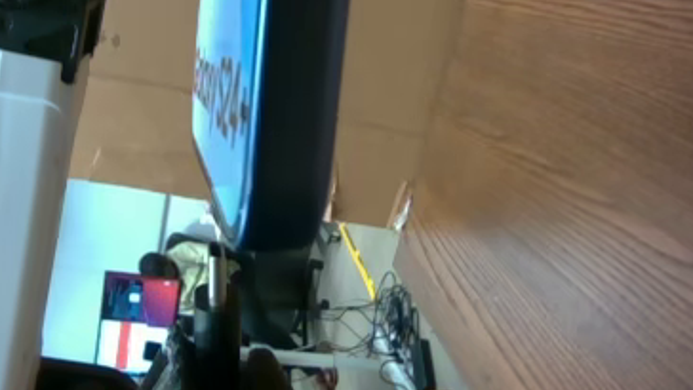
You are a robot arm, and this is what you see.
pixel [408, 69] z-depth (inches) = 33.7
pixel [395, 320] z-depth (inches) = 116.3
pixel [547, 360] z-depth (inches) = 23.6
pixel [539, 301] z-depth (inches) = 24.4
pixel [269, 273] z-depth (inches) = 149.2
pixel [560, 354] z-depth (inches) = 23.0
